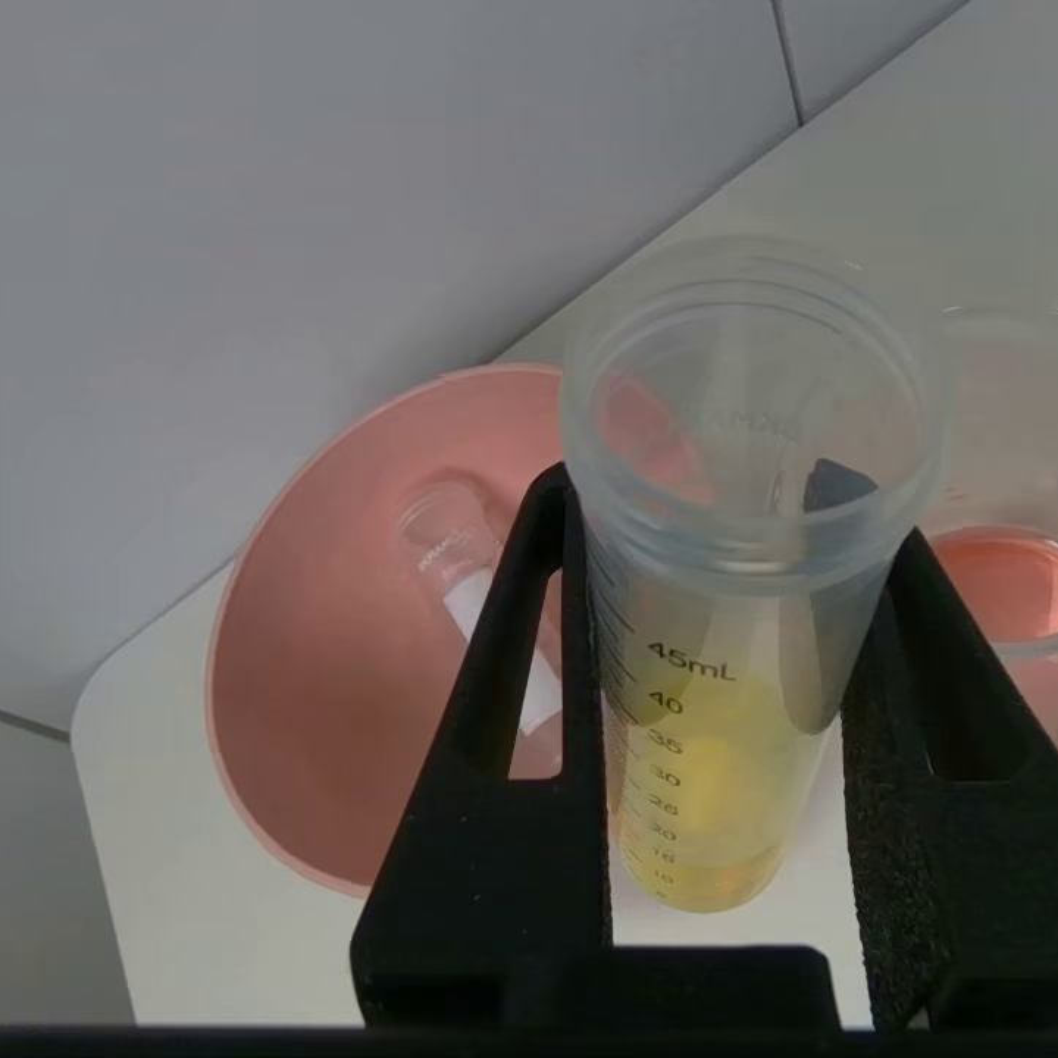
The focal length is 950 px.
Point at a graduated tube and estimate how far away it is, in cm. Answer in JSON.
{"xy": [707, 736], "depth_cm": 10.9}
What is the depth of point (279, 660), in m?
0.285
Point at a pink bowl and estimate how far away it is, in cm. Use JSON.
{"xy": [312, 692], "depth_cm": 28.9}
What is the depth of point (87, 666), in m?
0.381
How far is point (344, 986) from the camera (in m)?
0.293
